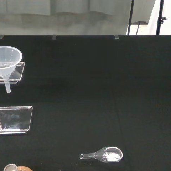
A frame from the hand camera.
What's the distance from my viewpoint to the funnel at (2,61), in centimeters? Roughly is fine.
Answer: 52
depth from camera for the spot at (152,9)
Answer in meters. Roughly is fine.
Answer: 1.52
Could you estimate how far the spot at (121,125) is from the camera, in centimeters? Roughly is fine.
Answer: 64
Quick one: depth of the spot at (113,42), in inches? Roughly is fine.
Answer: 40
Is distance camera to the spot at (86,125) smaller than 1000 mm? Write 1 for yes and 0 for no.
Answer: 1
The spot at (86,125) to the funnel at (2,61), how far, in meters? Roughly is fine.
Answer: 0.29
